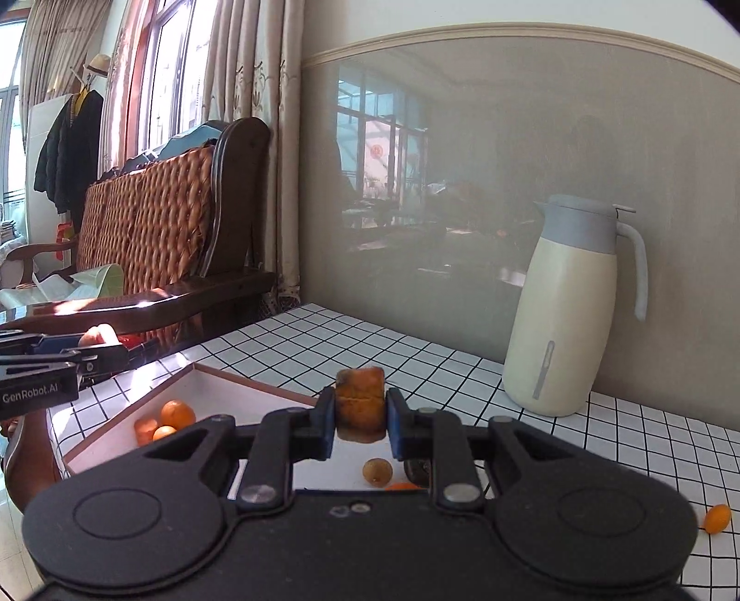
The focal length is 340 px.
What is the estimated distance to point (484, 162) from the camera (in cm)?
48.2

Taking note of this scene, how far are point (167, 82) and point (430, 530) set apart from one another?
6.775 ft

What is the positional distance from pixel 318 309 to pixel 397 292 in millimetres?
170

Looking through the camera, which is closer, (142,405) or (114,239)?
(142,405)

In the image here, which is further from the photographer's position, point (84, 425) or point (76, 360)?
point (84, 425)

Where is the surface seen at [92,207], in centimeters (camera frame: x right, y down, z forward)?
(-135.6, -53.9, 128.7)

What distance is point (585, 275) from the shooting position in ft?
1.07

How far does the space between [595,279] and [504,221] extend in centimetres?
20.1

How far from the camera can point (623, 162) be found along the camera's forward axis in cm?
35.1

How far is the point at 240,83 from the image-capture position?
24.93 inches

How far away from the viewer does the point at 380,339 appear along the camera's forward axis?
58.5cm

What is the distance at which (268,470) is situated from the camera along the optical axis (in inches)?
2.51

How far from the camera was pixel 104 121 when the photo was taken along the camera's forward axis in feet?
4.45

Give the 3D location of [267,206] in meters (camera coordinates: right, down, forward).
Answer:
(-0.203, -0.232, 0.701)

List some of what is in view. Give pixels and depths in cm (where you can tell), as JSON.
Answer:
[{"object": "squarish orange-brown fruit", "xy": [359, 409], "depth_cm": 12.3}, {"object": "tray", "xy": [259, 387], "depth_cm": 35.8}, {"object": "small orange fruit", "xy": [716, 518]}, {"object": "checked tablecloth", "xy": [462, 364], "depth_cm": 51.3}]

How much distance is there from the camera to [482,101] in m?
0.45

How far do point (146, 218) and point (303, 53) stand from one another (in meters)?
0.60

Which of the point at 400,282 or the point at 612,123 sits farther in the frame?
the point at 400,282
